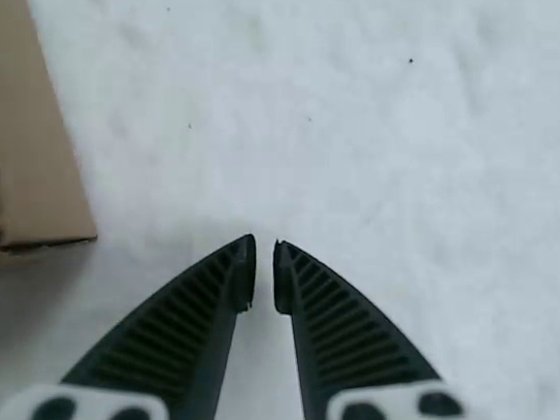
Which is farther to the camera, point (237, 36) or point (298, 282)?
point (237, 36)

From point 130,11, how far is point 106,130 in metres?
0.045

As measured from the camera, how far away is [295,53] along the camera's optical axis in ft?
0.570

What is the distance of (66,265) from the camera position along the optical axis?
0.165 metres

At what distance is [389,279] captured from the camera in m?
0.167

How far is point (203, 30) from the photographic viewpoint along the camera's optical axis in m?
0.172

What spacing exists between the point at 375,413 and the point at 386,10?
150mm

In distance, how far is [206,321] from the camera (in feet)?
0.349

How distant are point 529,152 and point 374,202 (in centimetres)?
6.2

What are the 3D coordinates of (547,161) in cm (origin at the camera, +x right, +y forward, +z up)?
(10.0, 17.4, 1.8)

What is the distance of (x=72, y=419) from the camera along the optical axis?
0.248 ft

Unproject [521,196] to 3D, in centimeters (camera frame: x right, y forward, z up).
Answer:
(9.0, 17.3, 0.5)

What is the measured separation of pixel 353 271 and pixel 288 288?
1.95 inches

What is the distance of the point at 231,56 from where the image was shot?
0.563 ft

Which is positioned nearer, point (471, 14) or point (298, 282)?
point (298, 282)

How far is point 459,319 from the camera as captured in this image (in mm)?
168

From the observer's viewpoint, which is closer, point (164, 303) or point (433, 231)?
point (164, 303)

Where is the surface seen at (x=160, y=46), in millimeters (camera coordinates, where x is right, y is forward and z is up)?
(-44, 171, 60)

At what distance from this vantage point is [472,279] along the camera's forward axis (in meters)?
0.169
